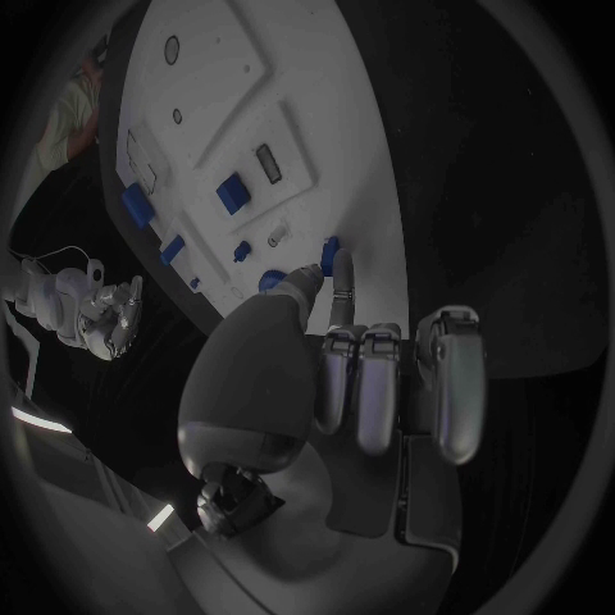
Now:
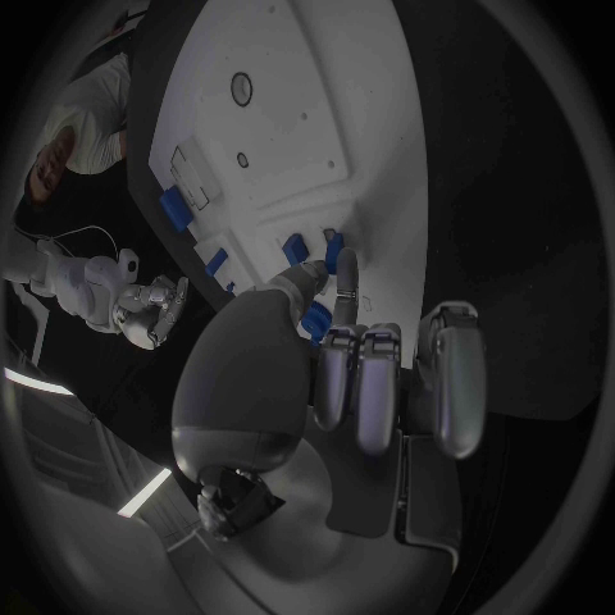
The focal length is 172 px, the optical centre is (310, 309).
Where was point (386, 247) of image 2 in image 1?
[333, 147]
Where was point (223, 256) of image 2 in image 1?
[180, 244]
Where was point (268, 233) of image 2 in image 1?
[209, 191]
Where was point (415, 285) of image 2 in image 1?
[386, 190]
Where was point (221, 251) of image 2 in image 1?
[177, 238]
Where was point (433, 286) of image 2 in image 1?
[412, 189]
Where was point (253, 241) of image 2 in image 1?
[203, 215]
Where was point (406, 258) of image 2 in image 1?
[363, 150]
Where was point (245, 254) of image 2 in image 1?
[200, 236]
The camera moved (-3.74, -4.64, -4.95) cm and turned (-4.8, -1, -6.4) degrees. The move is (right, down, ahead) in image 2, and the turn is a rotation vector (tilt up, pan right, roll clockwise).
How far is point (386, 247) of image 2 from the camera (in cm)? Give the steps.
In image 1: (333, 147)
Lens distortion: too large to triangulate
Depth by eye ≈ 13.2 cm
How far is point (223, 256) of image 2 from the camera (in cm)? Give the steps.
In image 1: (180, 244)
Lens distortion: too large to triangulate
Depth by eye ≈ 23.8 cm
